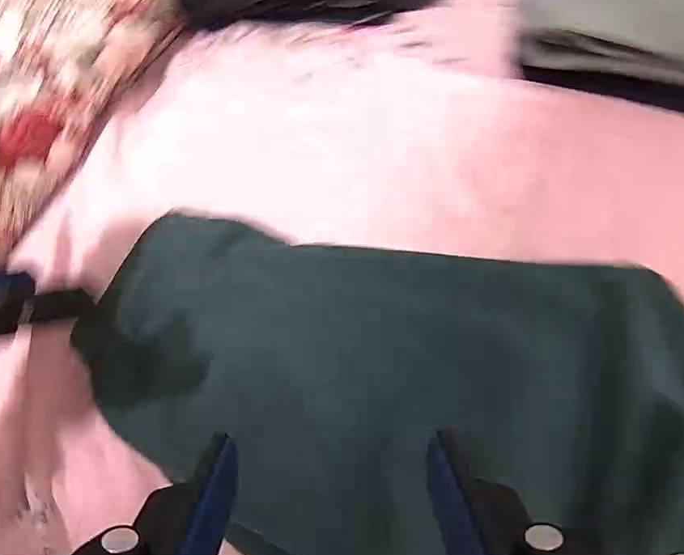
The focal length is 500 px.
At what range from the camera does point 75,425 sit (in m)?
0.248

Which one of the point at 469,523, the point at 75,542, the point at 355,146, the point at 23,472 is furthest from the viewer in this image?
the point at 355,146

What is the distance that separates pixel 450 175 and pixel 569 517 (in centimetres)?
20.1

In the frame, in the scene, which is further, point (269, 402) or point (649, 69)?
point (649, 69)

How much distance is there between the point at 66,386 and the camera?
26.8 centimetres

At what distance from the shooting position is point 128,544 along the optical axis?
6.8 cm

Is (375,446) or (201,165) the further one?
(201,165)

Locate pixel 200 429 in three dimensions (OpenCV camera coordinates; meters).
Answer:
(-0.064, 0.068, 0.211)

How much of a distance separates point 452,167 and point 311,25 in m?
0.243

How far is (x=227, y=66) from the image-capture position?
0.434 metres

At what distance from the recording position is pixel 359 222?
284 mm

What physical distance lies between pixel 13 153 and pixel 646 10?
0.494 m

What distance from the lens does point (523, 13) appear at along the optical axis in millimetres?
272

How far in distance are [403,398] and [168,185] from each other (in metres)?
0.252

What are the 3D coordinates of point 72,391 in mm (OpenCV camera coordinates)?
(-164, 67, 264)

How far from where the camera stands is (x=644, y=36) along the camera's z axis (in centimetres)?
23.4

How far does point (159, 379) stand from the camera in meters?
0.231

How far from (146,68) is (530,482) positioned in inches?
21.25

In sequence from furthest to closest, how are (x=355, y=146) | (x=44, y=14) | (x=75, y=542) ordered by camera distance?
1. (x=44, y=14)
2. (x=355, y=146)
3. (x=75, y=542)

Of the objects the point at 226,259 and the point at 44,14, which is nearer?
the point at 226,259

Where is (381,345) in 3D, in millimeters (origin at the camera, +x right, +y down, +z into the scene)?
(17, 29, 213)

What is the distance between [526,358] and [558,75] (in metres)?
0.234

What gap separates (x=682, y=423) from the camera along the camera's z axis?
154 millimetres
